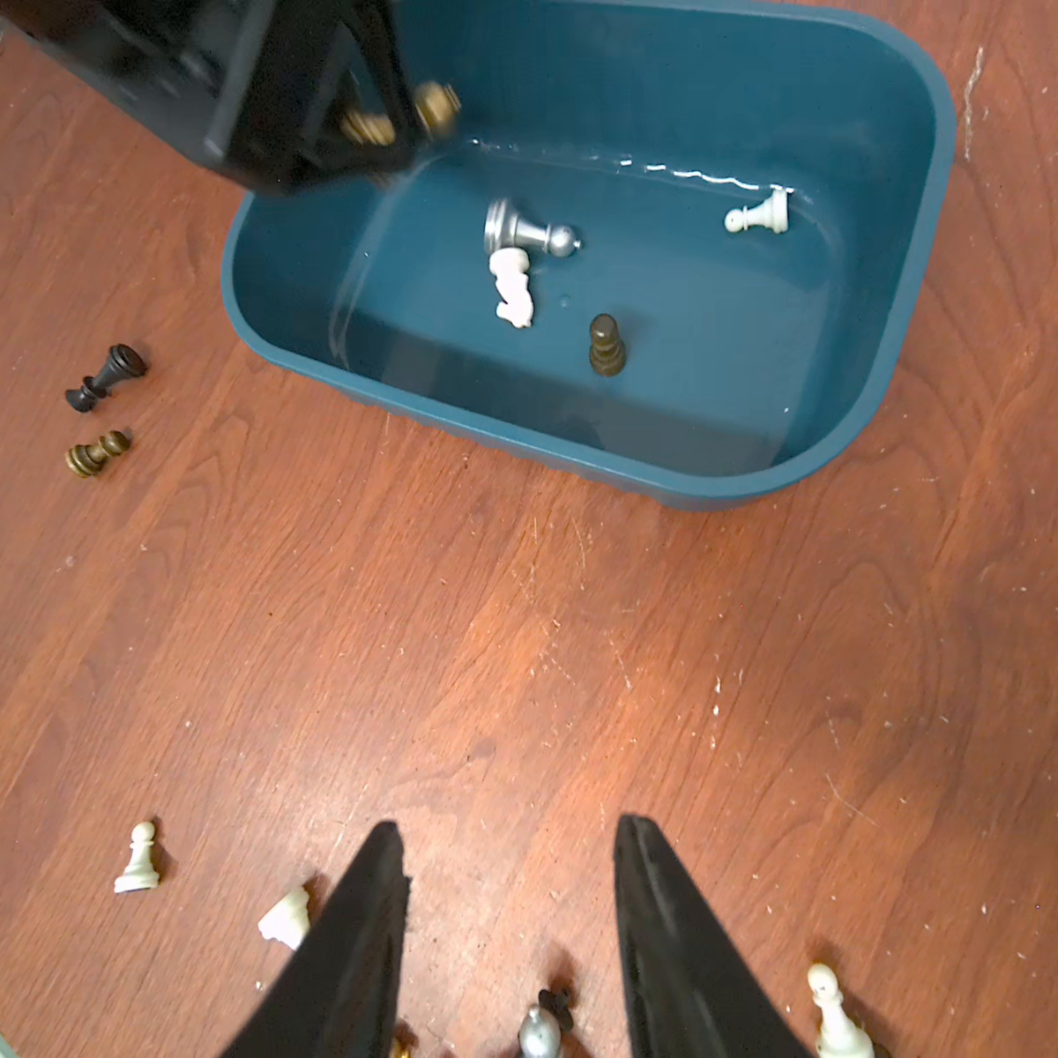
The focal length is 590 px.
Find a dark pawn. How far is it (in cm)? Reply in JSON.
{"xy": [126, 365], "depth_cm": 31.9}
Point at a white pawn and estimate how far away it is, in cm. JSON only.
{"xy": [767, 214], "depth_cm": 24.6}
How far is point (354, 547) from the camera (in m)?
0.271
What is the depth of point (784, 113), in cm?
22.7
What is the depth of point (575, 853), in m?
0.219
